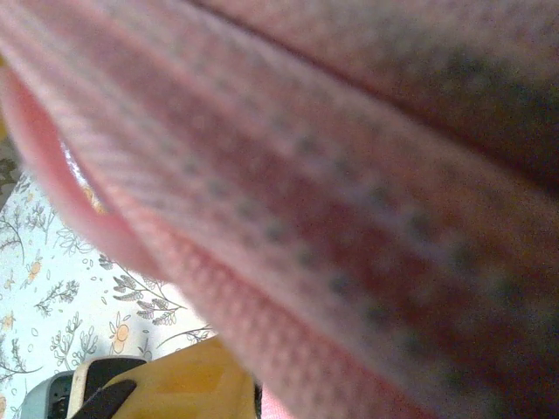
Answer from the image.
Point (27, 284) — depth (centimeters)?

29.3 centimeters

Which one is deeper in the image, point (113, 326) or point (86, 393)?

point (113, 326)

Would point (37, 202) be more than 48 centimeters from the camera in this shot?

no

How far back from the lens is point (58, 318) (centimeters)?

25.5 centimeters

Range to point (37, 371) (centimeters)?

24.5 centimeters

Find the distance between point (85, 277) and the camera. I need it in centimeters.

25.7 centimeters

